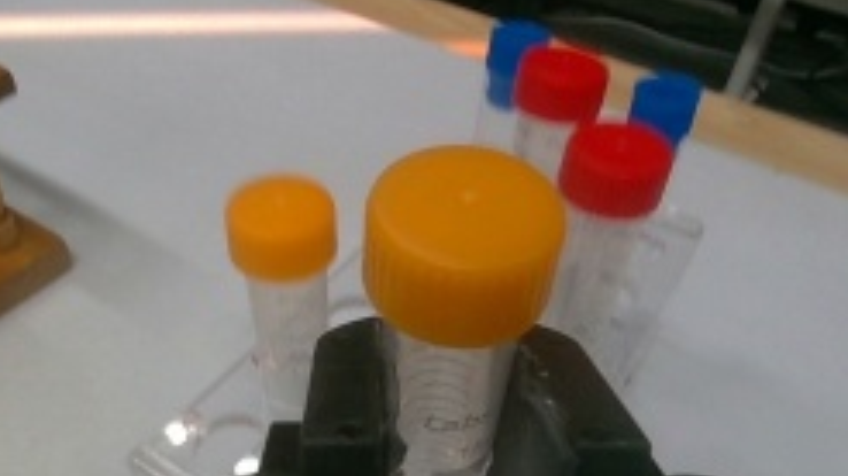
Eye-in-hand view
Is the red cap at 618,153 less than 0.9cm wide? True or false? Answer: False.
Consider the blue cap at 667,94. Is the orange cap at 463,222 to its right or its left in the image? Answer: left
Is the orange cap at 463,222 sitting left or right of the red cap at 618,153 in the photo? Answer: left
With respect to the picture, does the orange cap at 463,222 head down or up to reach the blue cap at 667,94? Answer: up
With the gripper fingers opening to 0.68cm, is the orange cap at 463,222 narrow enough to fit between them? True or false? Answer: False.
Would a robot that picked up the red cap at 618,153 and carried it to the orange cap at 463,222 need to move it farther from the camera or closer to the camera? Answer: closer
